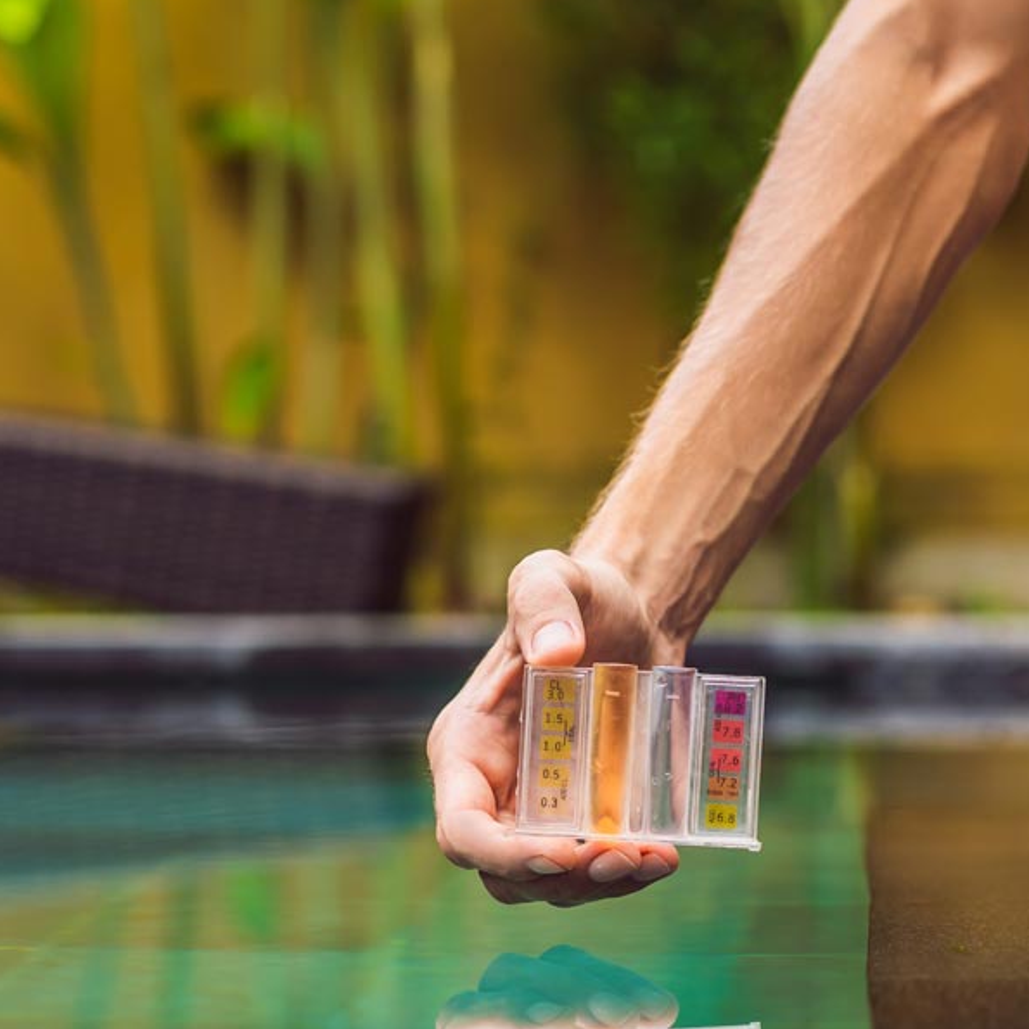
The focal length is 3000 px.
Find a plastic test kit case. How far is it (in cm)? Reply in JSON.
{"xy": [642, 754], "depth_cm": 99.2}
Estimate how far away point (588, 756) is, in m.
0.982
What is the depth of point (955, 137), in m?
1.148
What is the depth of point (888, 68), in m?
1.142
